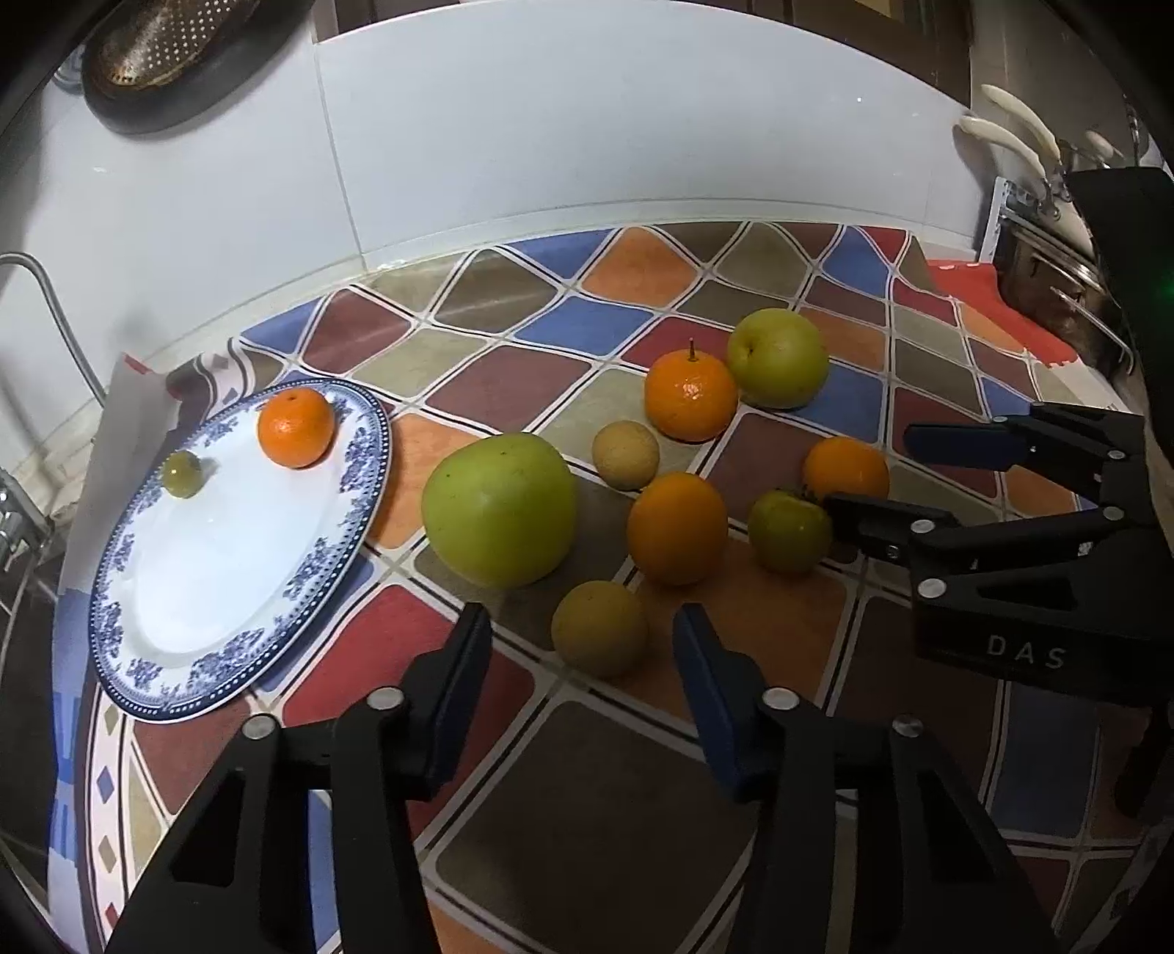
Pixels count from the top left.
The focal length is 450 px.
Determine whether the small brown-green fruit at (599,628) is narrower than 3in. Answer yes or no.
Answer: yes
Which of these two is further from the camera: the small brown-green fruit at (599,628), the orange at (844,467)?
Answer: the orange
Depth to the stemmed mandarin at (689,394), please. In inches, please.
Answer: 6.9in
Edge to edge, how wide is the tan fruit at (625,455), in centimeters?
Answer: 2.6cm
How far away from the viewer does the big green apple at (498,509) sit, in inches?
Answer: 4.9in
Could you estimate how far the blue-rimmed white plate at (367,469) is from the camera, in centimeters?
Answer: 18.1cm
